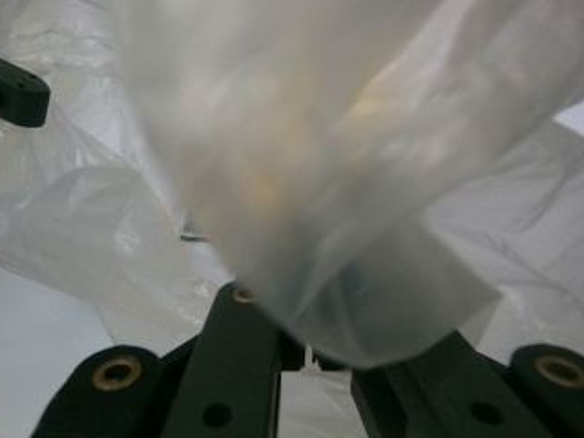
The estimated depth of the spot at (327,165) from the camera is 19.9 cm.
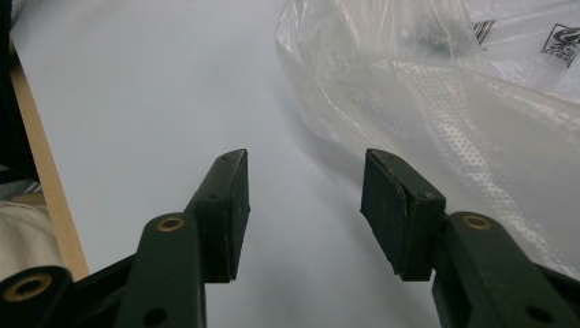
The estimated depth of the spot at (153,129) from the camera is 20.4 cm.
